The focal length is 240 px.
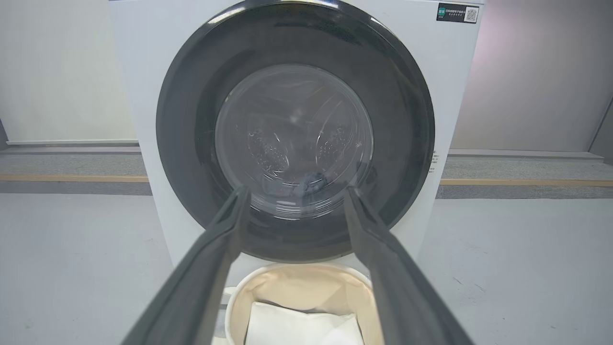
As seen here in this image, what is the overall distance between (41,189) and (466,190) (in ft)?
7.747

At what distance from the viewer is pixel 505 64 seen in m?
1.137

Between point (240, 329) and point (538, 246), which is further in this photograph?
point (538, 246)

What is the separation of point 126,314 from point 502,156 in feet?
6.110

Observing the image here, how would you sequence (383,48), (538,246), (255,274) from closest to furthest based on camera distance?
(383,48) → (255,274) → (538,246)

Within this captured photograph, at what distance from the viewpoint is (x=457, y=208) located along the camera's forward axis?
1102mm

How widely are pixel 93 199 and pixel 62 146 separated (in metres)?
0.400

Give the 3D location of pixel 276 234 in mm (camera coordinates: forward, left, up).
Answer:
(484, 59, -139)

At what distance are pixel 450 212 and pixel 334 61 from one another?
1.017m

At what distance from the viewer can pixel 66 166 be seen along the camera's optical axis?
1309mm

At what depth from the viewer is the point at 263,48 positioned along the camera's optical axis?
359mm

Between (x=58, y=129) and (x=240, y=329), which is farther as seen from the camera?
(x=58, y=129)

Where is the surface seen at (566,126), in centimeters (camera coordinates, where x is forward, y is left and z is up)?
(122.9, -144.9, 22.7)

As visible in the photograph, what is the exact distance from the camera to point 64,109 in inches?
48.45

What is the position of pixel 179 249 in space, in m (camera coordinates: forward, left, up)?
(0.550, 0.295, -0.195)

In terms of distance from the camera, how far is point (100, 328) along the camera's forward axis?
61.0 cm

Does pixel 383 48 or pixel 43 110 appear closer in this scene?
pixel 383 48

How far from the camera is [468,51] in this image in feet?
1.213

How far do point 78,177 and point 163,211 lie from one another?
4.178ft

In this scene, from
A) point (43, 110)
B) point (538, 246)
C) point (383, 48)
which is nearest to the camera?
point (383, 48)

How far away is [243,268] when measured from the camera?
1.868ft

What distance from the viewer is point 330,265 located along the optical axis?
54.4 cm

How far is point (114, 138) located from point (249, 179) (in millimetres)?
1299
